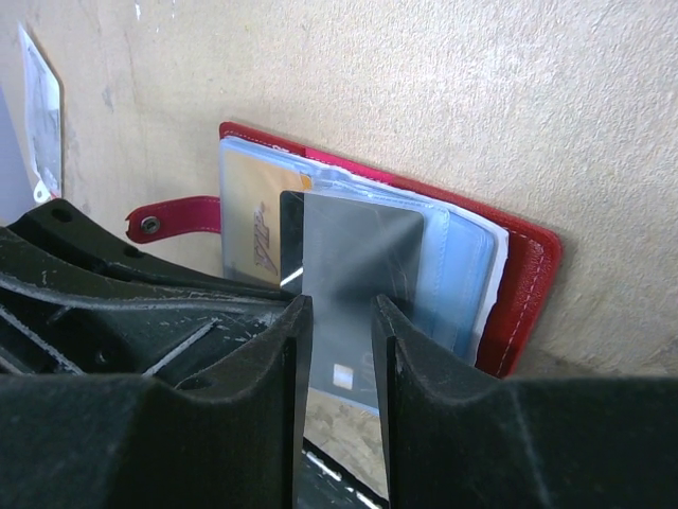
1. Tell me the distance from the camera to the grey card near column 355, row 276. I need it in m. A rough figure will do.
Roughly 0.15 meters
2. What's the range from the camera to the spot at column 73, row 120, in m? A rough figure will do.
Roughly 0.35 meters
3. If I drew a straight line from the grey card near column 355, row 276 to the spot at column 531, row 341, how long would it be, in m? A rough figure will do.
Roughly 0.06 meters
